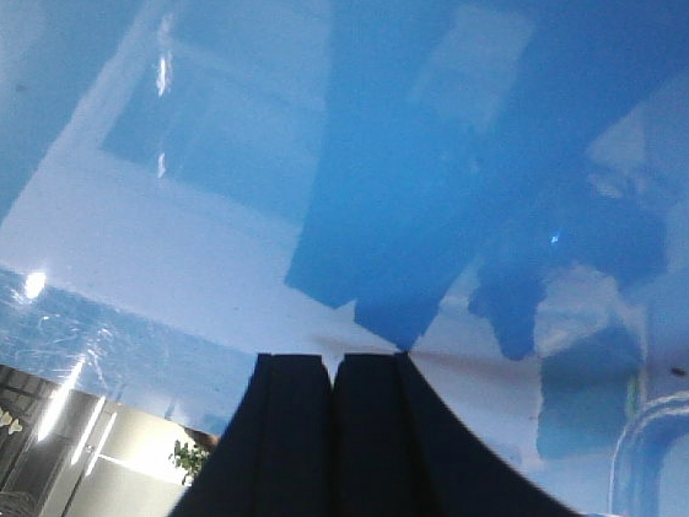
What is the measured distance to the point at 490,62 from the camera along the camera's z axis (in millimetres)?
63

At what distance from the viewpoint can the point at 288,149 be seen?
0.081 metres

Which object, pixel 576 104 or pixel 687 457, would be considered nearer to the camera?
pixel 576 104

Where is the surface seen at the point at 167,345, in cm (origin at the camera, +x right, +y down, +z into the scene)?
(-5.6, 2.7, 19.0)

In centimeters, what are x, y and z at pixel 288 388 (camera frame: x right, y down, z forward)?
(-0.9, 2.1, 9.8)

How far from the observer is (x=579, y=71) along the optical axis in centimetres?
6.1

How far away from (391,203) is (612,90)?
3.3 centimetres

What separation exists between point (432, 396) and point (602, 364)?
0.035 metres

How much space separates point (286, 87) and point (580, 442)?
0.364 ft

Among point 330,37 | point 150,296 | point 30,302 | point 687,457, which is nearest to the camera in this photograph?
point 330,37

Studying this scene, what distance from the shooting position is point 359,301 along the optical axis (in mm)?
118

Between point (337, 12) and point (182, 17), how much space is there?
0.058 ft

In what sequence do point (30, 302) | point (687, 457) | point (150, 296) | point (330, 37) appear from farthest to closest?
point (30, 302) > point (150, 296) > point (687, 457) > point (330, 37)

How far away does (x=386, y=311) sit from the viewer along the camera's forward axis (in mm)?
119

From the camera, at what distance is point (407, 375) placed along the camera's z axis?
102mm

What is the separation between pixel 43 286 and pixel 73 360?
0.103 m

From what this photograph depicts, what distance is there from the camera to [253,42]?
0.218 feet

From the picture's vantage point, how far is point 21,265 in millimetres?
161

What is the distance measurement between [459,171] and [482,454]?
0.037 meters

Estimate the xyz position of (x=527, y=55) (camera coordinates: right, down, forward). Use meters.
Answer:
(0.018, -0.020, 0.061)

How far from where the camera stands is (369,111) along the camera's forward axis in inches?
2.82

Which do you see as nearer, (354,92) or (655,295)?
(354,92)
